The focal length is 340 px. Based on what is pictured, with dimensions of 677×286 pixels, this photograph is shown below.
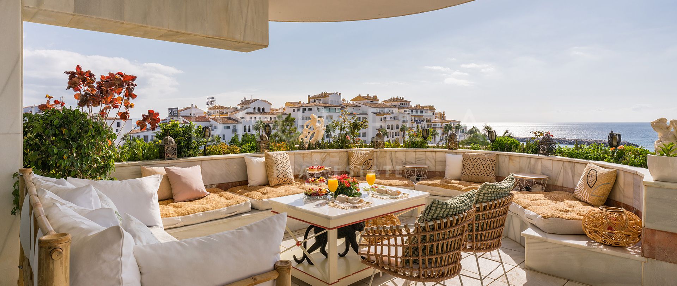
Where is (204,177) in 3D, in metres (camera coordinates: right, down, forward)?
(-1.87, 0.48, 4.78)

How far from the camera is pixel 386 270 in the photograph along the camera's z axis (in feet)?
7.82

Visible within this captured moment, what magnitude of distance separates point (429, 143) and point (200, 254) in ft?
20.7

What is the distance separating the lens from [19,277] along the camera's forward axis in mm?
2295

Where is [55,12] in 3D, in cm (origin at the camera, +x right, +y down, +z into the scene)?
(-219, -101, 265)

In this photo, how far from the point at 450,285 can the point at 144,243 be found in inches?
102

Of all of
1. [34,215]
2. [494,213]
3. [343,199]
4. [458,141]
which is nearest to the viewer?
[34,215]

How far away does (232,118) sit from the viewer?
17359 millimetres

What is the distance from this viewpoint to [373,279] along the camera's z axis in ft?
10.3

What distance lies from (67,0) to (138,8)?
49 centimetres

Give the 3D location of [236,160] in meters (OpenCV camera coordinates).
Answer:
(-1.53, 0.26, 5.15)

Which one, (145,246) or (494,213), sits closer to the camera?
(145,246)

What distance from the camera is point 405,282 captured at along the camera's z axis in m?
3.06

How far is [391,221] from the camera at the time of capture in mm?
3352

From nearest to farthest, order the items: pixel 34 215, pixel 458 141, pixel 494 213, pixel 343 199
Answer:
pixel 34 215, pixel 494 213, pixel 343 199, pixel 458 141

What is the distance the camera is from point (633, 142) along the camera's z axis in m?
38.3

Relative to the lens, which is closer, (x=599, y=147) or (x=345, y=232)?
(x=345, y=232)

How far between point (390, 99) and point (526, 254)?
16.8 metres

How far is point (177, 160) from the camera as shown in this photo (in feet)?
14.8

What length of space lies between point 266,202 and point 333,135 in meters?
2.60

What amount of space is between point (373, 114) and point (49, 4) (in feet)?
62.0

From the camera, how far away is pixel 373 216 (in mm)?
3045
